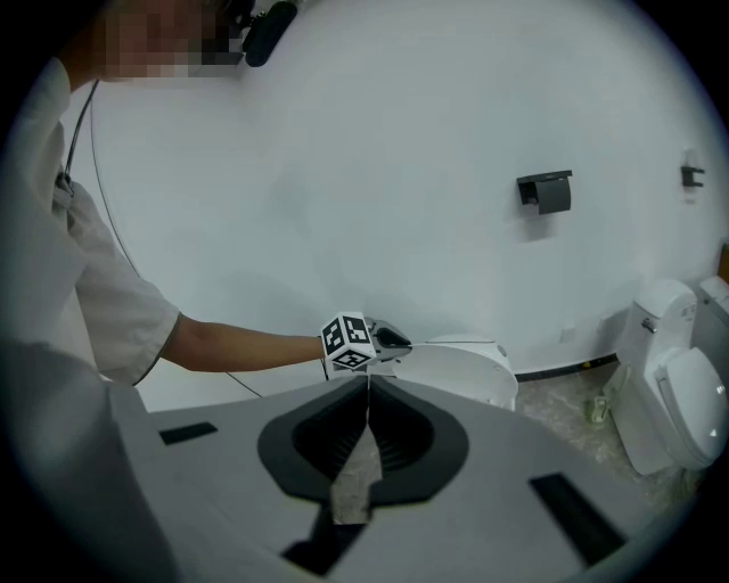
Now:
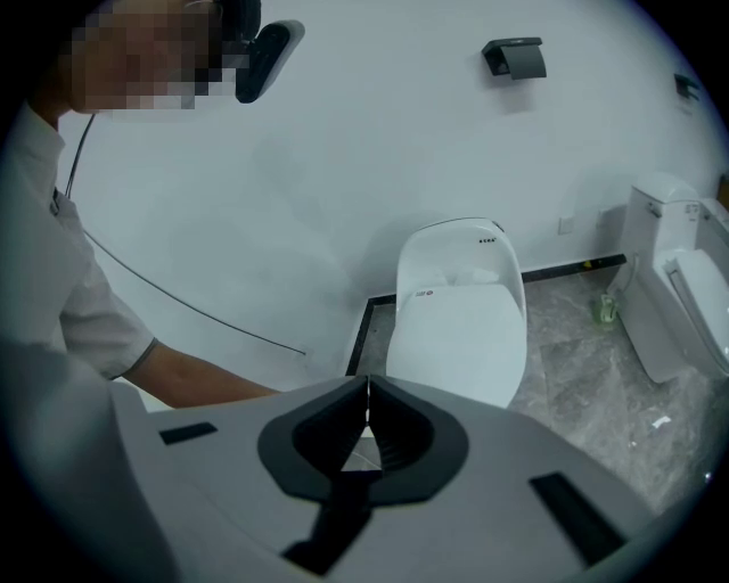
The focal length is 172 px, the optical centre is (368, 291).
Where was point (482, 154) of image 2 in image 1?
[499, 276]
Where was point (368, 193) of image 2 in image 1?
[393, 292]
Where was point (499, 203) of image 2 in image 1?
[508, 317]
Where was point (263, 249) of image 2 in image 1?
[291, 324]
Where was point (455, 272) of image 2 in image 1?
[457, 384]
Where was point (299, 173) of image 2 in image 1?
[335, 260]
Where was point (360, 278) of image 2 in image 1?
hidden
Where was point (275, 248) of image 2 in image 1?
[300, 324]
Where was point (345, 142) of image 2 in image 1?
[381, 248]
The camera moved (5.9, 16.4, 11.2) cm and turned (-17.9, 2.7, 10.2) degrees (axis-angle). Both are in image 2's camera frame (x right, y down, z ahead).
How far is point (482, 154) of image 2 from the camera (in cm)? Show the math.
In image 1: (499, 276)
Lens distortion: too large to triangulate
Estimated depth ≈ 46.5 cm
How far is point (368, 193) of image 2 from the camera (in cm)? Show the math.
In image 1: (393, 292)
Lens distortion: too large to triangulate
Estimated depth ≈ 70.6 cm
